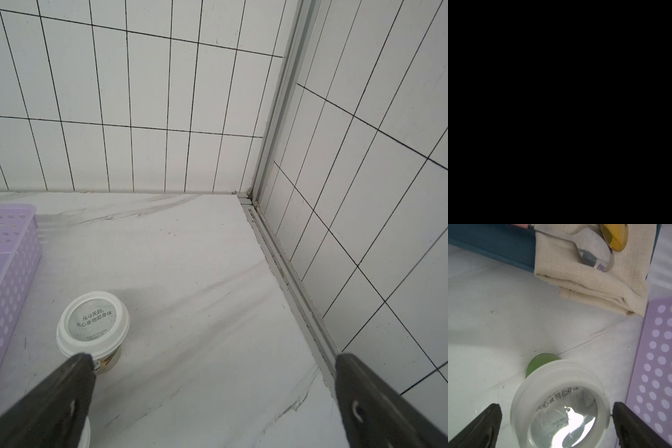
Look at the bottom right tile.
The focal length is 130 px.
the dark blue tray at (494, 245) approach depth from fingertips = 0.072 meters
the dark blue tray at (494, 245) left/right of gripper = Left
